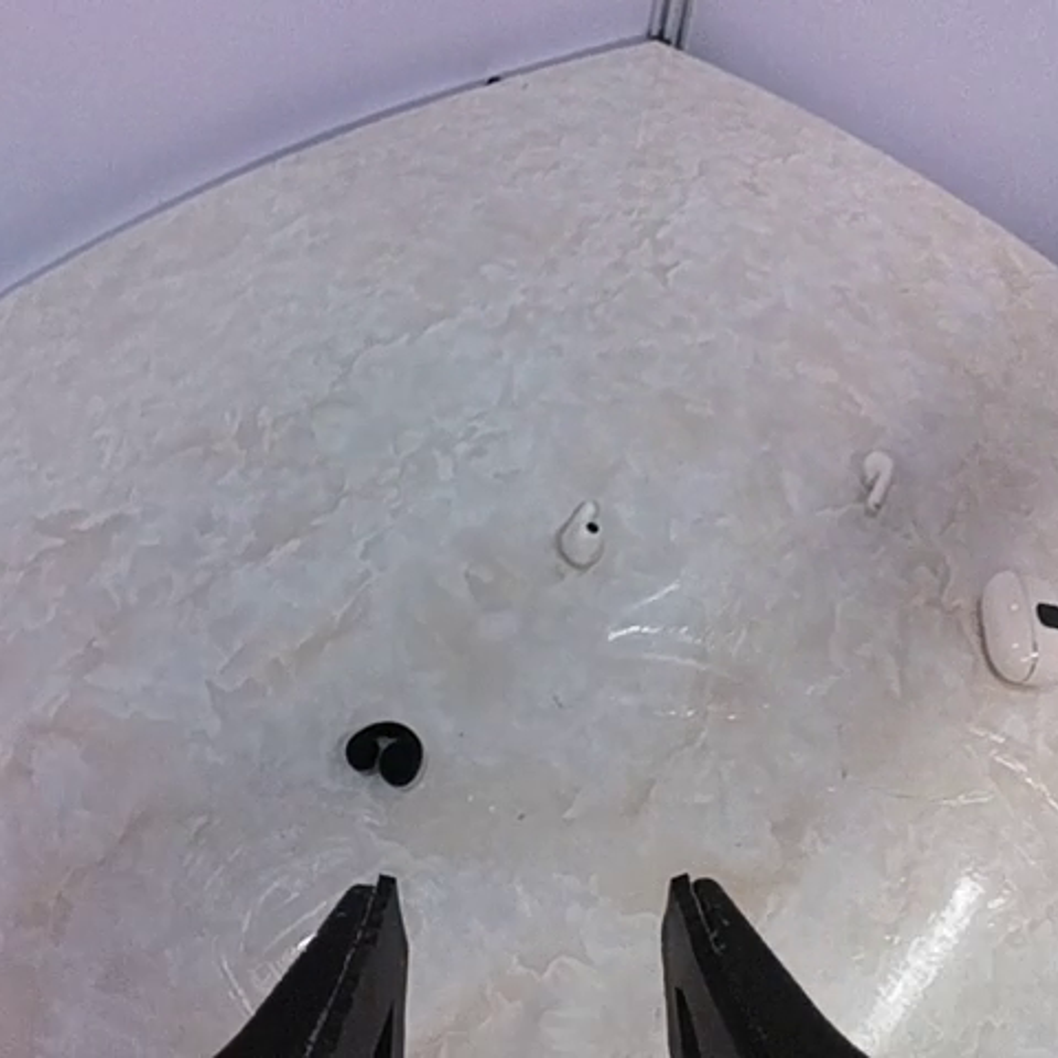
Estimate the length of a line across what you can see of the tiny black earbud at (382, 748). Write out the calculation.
Actual span ≈ 2.6 cm
Endpoints: (353, 736), (420, 765)
Span in the image = √((420 - 353)² + (765 - 736)²) = 73 px
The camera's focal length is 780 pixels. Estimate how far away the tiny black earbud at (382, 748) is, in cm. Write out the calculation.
Depth = focal length · actual span / span in the image = 780 · 2.6 / 73 = 27.8 cm
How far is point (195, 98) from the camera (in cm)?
44.3
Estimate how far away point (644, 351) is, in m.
0.39
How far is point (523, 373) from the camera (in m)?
0.38
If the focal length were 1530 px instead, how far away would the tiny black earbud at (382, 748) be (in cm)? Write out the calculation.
Depth = focal length · actual span / span in the image = 1530 · 2.6 / 73 = 54.5 cm
